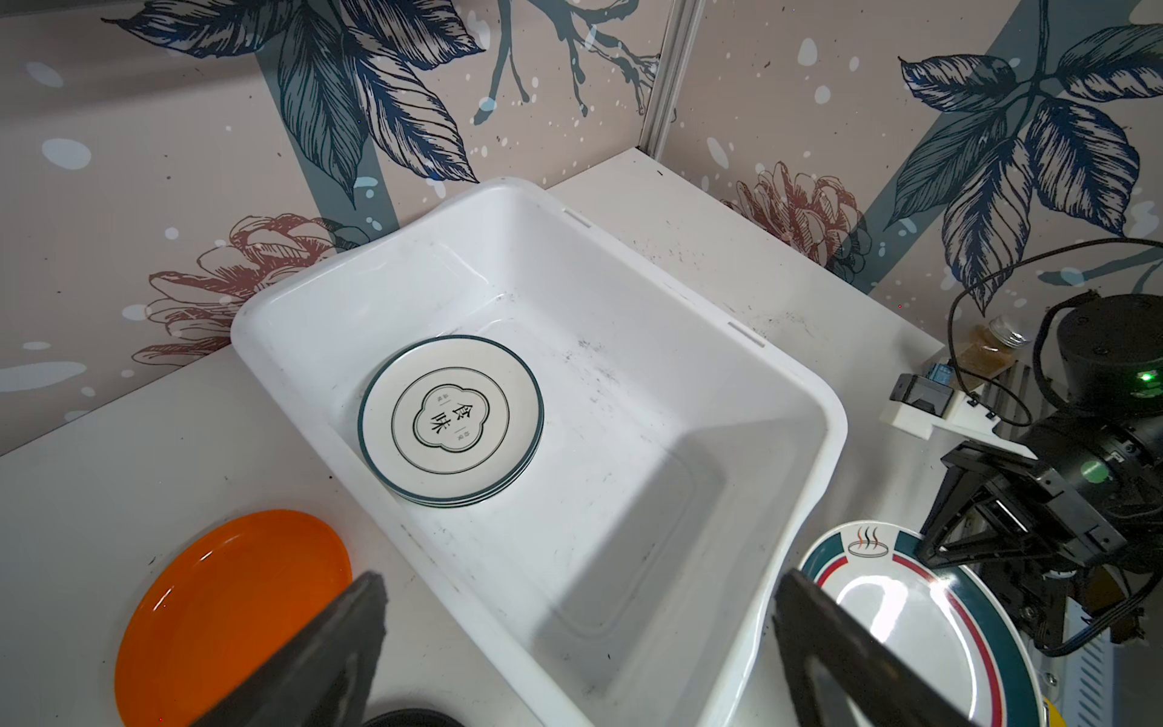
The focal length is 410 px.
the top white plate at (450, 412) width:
7 inches
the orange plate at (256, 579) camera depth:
13 inches
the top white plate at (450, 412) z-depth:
17 inches
